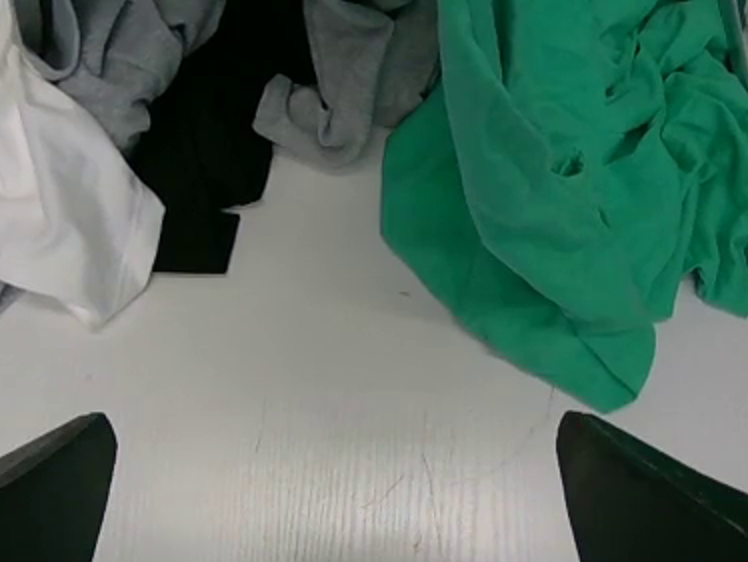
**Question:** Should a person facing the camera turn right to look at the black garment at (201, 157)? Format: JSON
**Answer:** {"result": "yes"}

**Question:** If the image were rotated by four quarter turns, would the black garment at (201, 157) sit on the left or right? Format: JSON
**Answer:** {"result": "left"}

